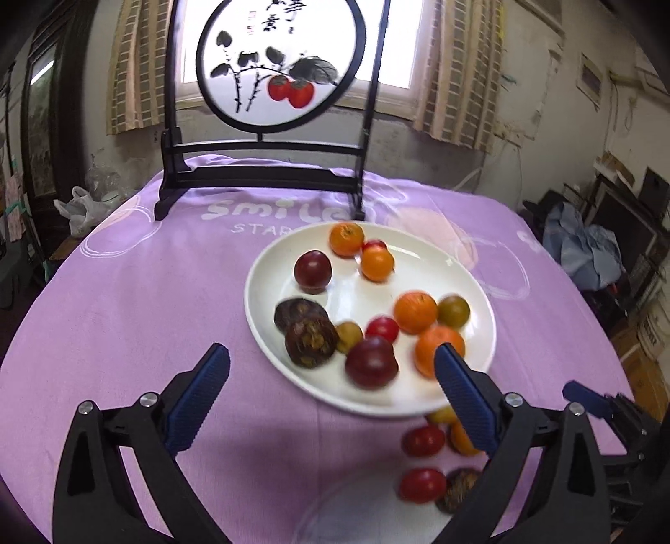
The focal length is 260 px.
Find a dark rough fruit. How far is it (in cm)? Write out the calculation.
Position in the image: (310, 342)
Opposite edges: (287, 352), (335, 331)
Apparent size = √((335 − 287)² + (352 − 331)²) = 52 px
Actual size ≈ 4.0 cm
Depth = focal length × actual size / apparent size = 260 × 4.0 / 52 = 20.0 cm
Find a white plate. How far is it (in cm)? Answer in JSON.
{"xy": [424, 267], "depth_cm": 32.0}
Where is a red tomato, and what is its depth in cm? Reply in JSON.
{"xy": [426, 440], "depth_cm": 14.7}
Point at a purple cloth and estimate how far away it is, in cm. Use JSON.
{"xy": [140, 301], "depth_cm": 22.9}
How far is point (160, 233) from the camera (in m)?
0.32
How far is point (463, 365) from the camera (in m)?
0.09
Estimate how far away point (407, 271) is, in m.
0.32
